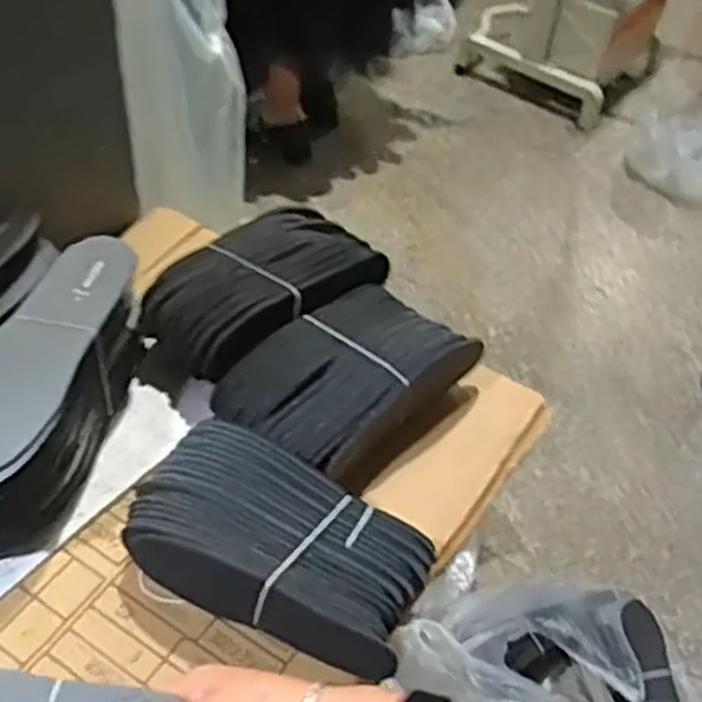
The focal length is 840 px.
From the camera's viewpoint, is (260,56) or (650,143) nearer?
(260,56)

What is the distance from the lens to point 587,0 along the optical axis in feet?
7.240

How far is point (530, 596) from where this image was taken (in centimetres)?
113.1

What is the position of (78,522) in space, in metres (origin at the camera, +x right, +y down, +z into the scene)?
(-0.200, 0.126, 0.599)

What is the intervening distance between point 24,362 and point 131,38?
1.385 ft

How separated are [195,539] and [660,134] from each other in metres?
1.933

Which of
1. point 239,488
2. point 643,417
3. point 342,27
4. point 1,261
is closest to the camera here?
point 239,488

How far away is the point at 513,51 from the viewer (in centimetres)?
235.9

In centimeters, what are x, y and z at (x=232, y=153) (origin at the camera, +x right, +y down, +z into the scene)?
(-14.3, -23.6, 101.7)

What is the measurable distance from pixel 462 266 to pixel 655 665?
93.3 cm

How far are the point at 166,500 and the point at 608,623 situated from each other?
0.796m

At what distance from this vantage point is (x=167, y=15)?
0.851 meters

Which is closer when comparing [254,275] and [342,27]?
[254,275]

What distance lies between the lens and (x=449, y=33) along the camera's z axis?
258.8 cm

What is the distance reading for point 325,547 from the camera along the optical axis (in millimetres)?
532

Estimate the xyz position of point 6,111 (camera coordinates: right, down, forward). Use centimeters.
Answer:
(-26.8, -18.6, 65.1)

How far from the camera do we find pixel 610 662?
110.4 centimetres

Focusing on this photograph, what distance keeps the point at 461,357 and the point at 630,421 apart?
986mm

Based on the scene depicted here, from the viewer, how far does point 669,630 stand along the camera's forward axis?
124.0cm

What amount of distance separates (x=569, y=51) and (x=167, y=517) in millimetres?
2057

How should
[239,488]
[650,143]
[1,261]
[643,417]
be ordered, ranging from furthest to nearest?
[650,143] → [643,417] → [1,261] → [239,488]

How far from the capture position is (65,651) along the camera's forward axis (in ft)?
1.747

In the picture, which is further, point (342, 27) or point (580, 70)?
point (580, 70)
